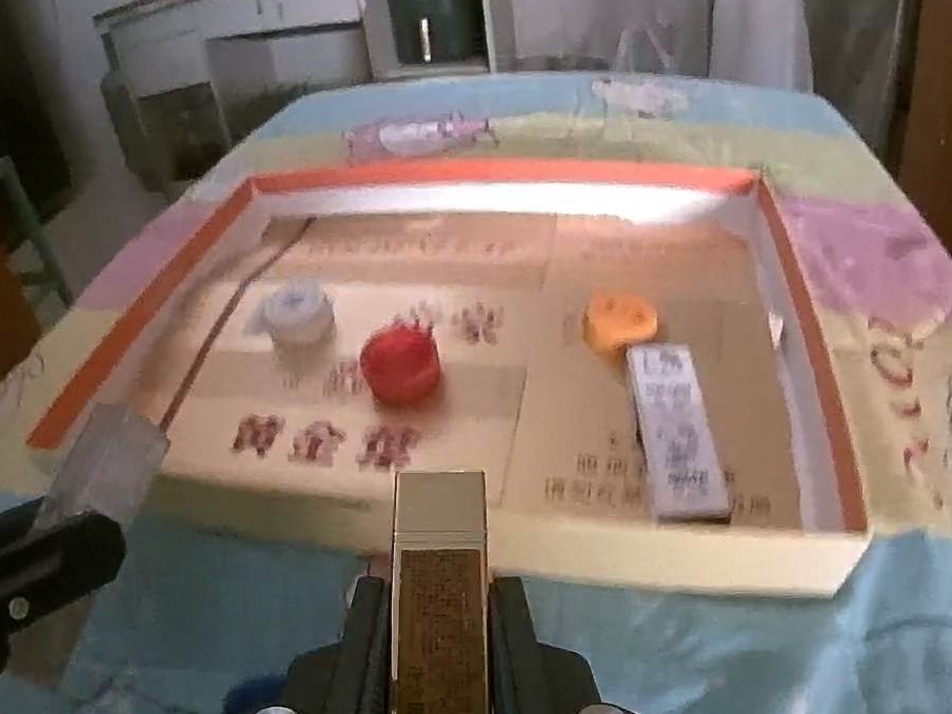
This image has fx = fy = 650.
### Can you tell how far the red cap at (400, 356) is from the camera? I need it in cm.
24.9

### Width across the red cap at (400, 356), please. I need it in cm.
2.9

